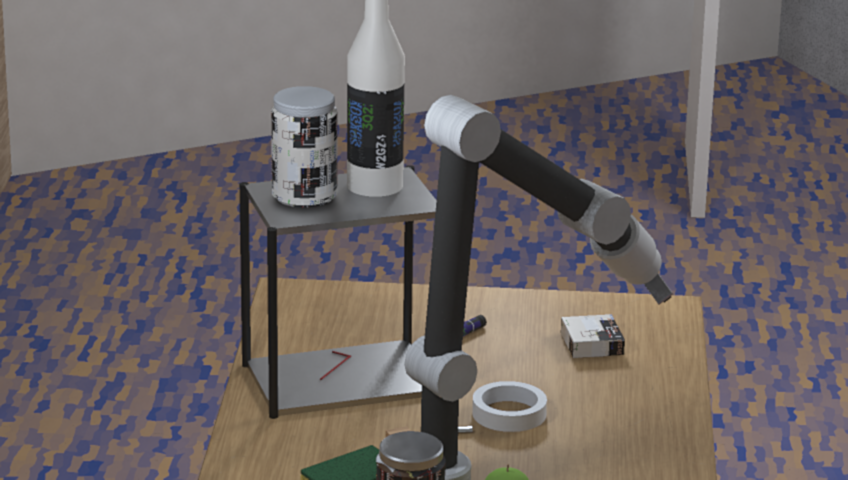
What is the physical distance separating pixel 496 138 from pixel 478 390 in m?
0.500

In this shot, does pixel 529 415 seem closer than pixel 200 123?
Yes

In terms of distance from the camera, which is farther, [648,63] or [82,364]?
[648,63]

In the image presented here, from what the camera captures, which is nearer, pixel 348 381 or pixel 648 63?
pixel 348 381

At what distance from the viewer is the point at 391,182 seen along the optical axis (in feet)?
10.796

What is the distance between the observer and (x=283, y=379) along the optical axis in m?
3.377

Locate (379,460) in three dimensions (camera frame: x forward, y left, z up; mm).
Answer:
(2960, 54, -266)

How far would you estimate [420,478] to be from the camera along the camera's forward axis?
2.933 meters

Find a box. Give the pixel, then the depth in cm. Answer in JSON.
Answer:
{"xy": [592, 336], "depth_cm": 348.0}

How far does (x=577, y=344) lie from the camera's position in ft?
11.369

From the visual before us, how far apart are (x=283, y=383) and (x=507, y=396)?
30.7cm

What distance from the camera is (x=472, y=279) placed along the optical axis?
5.433 m

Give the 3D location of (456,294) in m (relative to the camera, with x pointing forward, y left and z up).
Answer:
(3.010, -0.040, -0.067)

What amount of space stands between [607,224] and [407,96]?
331.9 centimetres

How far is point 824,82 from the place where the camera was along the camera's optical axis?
21.725 feet

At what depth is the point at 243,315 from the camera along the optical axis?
11.146 ft

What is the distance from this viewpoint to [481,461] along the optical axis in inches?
125.83

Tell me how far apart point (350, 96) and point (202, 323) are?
2024 millimetres
